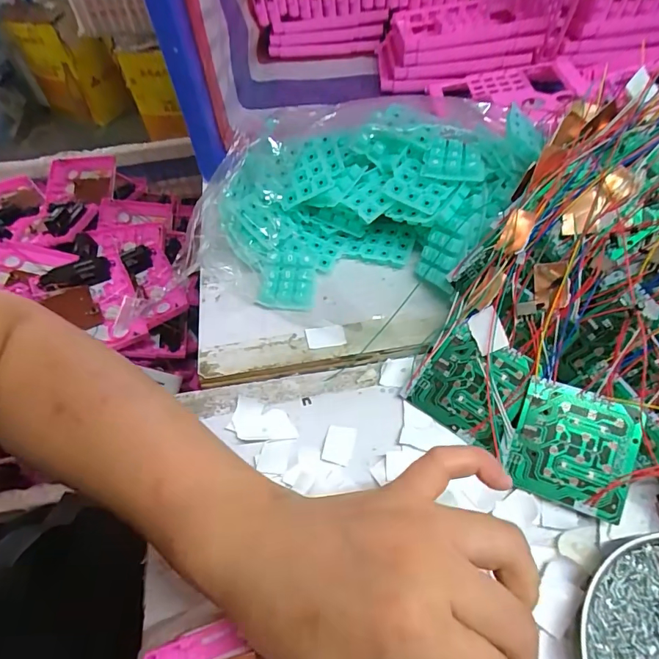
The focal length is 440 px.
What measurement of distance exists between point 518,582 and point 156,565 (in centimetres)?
21.5

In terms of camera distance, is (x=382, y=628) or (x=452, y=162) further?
(x=452, y=162)

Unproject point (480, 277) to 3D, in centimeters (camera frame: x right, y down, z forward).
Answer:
(11.0, -3.8, 31.9)

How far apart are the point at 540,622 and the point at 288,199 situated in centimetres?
35.0

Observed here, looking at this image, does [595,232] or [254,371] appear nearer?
[595,232]

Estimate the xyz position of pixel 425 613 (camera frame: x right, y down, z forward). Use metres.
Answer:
(0.033, 0.098, 0.151)

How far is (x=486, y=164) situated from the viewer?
36.6 centimetres

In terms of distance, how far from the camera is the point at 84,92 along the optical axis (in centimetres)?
183.6

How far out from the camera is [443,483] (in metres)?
0.205

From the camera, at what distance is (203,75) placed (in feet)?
1.410

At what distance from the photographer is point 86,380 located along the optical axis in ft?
0.819

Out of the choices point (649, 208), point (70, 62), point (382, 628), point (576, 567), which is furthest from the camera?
point (70, 62)

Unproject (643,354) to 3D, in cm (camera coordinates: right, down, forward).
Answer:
(19.6, 1.5, 27.3)

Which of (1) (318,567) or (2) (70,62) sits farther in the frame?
(2) (70,62)

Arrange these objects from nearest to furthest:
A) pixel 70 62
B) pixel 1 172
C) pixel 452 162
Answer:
pixel 452 162, pixel 1 172, pixel 70 62

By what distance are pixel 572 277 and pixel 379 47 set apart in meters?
0.529

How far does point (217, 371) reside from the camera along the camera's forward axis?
1.108ft

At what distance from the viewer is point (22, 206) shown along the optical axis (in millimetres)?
934

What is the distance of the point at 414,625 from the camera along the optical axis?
14.9 cm

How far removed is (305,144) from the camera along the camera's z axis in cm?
39.2

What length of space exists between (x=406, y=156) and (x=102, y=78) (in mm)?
1840

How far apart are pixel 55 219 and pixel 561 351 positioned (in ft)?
2.732

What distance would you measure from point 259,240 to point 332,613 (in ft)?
0.967
